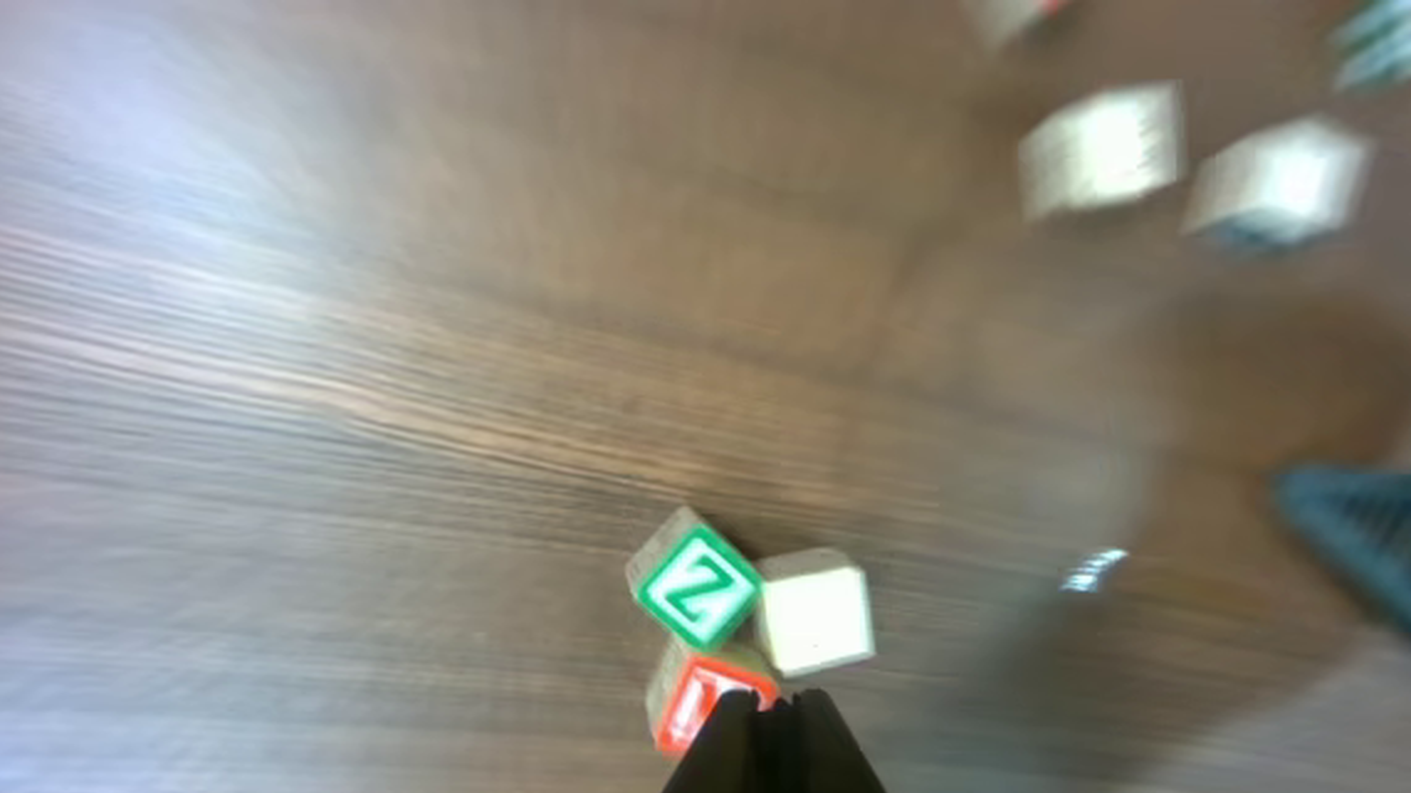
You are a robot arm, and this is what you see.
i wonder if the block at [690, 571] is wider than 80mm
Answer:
No
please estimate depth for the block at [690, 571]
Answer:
The camera is 238mm from the block at [690, 571].
